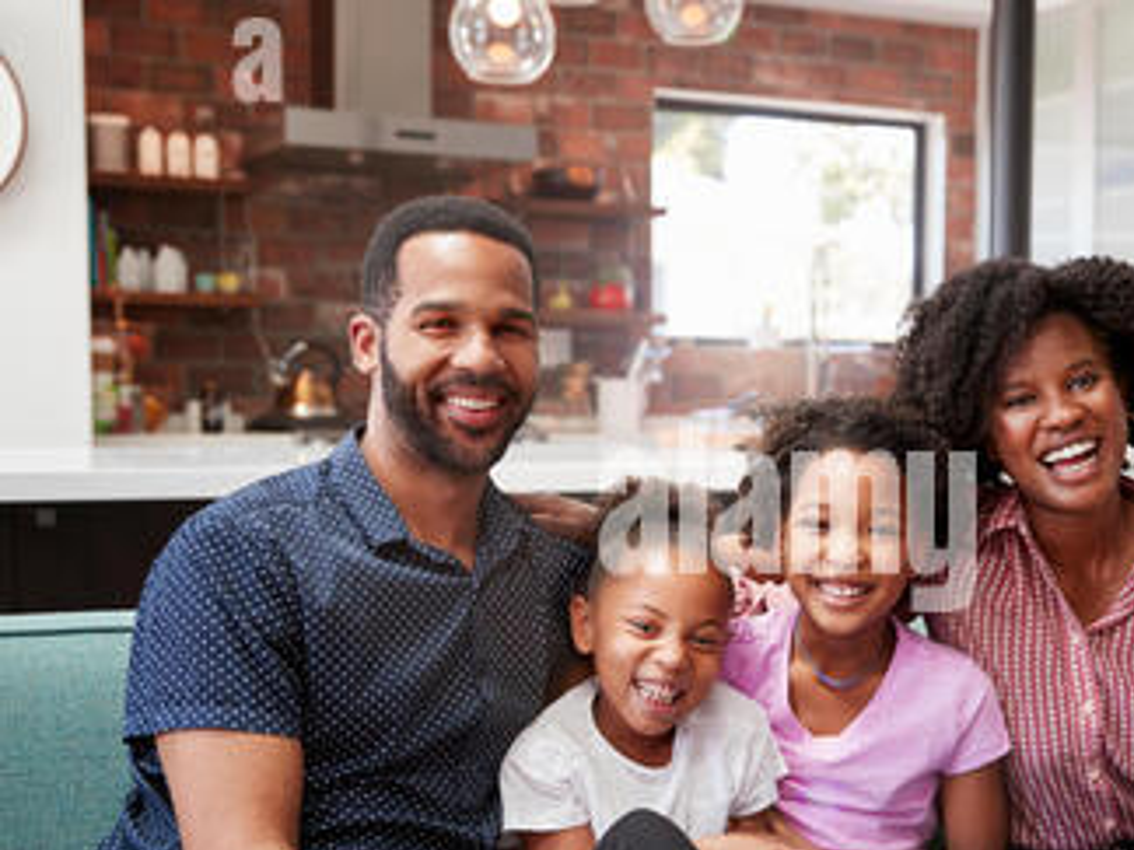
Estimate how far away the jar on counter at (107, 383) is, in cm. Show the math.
Edges: (104, 333), (104, 433)
Actual span ≈ 30.3 cm
Apparent span = 433 - 333 = 100 px
Focal length ≈ 1610 px
Distance from the camera = focal length * actual span / apparent span = 1610 * 30.3 / 100 = 487.8 cm
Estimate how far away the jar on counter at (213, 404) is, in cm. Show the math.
Edges: (213, 381), (213, 434)
Actual span ≈ 17.9 cm
Apparent span = 434 - 381 = 53 px
Distance from the camera = focal length * actual span / apparent span = 1610 * 17.9 / 53 = 543.8 cm
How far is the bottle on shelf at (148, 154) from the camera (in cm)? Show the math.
Edges: (150, 125), (150, 176)
Actual span ≈ 17.3 cm
Apparent span = 176 - 125 = 51 px
Distance from the camera = focal length * actual span / apparent span = 1610 * 17.3 / 51 = 546.1 cm
